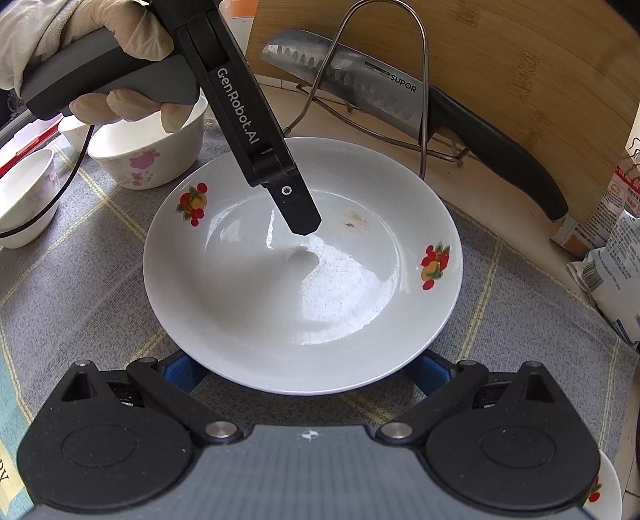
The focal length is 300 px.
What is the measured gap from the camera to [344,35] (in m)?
0.184

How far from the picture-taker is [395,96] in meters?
0.187

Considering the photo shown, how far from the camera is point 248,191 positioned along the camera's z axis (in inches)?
8.06

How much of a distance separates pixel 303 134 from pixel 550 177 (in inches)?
8.76

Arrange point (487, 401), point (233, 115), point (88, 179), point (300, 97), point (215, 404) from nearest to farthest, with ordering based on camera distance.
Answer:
point (487, 401) < point (233, 115) < point (215, 404) < point (88, 179) < point (300, 97)

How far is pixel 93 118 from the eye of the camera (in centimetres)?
12.3

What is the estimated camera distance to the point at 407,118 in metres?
0.194

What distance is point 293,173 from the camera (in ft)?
0.427

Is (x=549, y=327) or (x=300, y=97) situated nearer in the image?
(x=549, y=327)

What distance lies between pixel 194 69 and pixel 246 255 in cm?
11.5

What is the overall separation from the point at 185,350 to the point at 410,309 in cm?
11.0

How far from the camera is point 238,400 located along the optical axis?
136 mm

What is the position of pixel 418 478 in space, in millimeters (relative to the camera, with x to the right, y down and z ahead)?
(19, 36, 41)

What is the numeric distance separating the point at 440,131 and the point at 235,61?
15.4cm

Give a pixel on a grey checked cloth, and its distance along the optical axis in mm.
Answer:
(92, 288), 167 mm

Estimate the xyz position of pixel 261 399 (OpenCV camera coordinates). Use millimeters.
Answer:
(-25, 61, 137)

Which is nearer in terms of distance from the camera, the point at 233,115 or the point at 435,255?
the point at 233,115

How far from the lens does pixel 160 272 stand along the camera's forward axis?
0.469 feet
